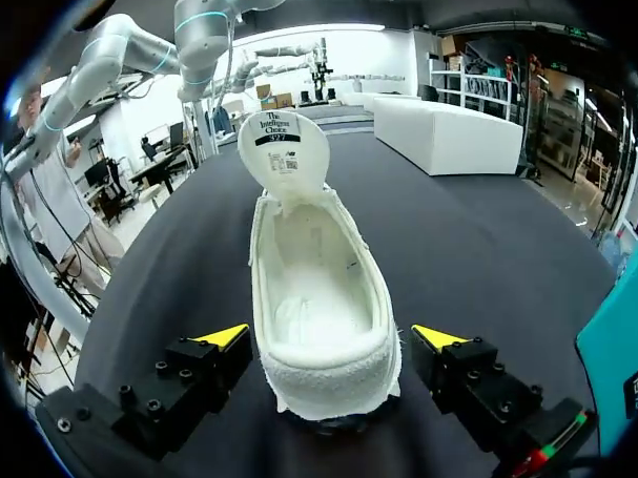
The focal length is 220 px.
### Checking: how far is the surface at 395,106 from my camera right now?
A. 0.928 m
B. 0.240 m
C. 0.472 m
C

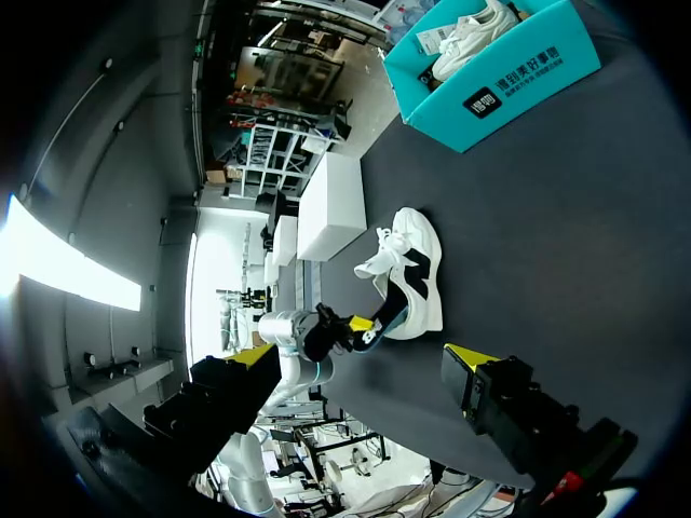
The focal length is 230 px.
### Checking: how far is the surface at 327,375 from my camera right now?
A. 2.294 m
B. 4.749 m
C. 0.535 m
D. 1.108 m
C

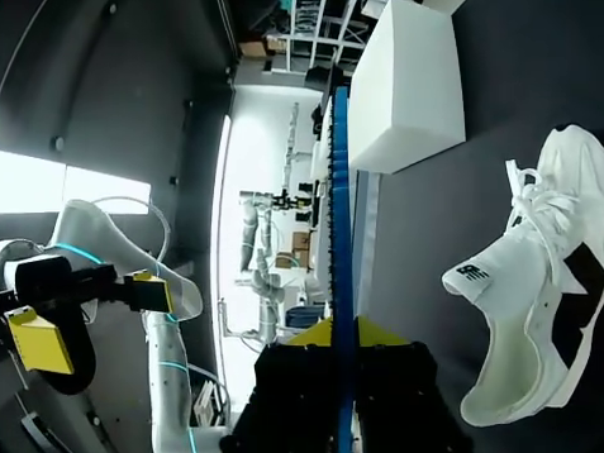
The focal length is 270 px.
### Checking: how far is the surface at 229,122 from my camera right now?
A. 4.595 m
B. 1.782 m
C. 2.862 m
A

